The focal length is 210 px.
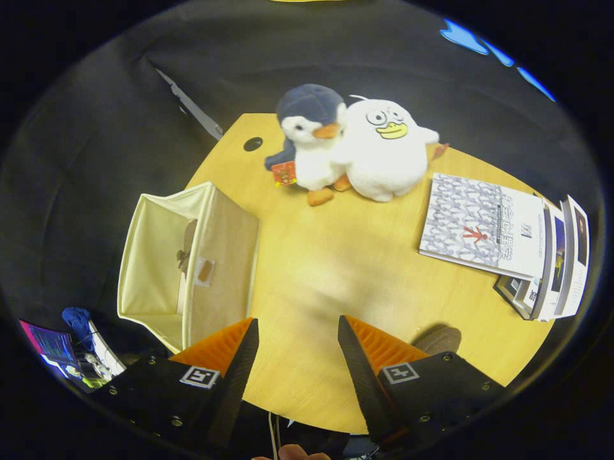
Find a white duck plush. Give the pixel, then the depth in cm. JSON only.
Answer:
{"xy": [384, 150], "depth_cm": 26.5}

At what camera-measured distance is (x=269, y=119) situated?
55.2 cm

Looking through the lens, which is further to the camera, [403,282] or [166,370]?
[403,282]

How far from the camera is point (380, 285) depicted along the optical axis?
0.328m

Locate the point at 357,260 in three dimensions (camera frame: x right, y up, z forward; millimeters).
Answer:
(87, -61, 352)

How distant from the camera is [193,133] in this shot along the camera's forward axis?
2.508 feet

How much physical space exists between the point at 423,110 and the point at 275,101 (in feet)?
1.398

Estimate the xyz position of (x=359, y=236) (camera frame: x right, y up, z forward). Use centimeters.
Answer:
(9.4, -1.3, 36.6)

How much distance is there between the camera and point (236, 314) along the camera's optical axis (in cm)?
31.2

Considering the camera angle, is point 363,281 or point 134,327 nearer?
point 363,281

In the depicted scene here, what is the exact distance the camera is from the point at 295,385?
0.287m

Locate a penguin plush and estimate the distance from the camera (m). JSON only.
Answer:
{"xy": [309, 144], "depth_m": 0.275}

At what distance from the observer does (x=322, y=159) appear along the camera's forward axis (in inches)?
12.02

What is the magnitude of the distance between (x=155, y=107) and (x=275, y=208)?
733 mm

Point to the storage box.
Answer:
(188,265)

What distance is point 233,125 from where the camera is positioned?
0.590 metres

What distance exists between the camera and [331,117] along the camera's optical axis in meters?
0.232

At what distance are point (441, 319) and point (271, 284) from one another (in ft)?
1.053

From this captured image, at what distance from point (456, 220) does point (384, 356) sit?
303 mm

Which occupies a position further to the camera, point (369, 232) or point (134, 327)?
point (134, 327)
